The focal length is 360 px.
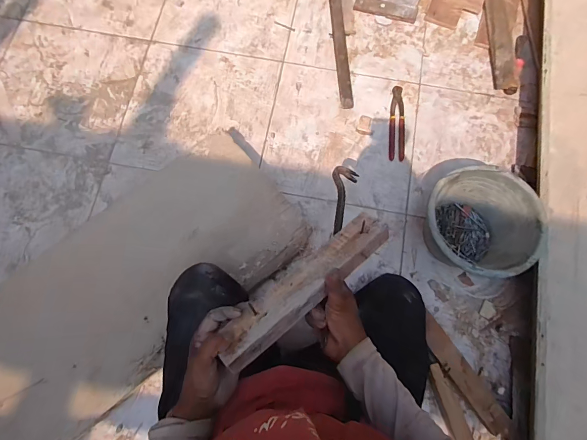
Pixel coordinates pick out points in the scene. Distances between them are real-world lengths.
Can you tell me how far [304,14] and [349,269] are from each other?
2.833ft

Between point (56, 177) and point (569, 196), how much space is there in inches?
51.24

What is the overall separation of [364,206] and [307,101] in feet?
1.110

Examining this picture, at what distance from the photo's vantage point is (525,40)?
3.511ft

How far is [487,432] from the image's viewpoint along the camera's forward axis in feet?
2.636

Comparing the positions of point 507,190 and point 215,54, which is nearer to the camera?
point 507,190

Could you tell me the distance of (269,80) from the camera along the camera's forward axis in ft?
3.357

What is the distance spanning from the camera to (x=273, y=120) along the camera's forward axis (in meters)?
0.989

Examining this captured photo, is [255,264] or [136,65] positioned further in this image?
[136,65]

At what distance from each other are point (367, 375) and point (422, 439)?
98 millimetres

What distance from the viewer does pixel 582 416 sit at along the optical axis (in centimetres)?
74.1

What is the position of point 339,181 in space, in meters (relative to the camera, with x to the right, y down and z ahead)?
(0.093, -0.077, 0.727)

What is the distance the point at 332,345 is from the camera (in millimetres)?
535

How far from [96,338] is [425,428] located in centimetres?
65.6

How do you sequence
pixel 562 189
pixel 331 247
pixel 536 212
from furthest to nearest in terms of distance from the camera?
pixel 562 189 > pixel 536 212 > pixel 331 247

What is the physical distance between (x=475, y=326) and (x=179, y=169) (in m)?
0.787

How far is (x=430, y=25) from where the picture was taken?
107.9 cm

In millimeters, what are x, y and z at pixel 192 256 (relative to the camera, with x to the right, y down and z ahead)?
(-229, 82, 811)

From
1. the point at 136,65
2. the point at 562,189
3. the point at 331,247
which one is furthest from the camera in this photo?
the point at 136,65

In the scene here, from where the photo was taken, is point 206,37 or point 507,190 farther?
point 206,37

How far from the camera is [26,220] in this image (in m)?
0.896

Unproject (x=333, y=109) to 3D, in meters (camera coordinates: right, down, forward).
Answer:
(0.112, -0.307, 1.001)

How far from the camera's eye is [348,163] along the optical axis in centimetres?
96.2
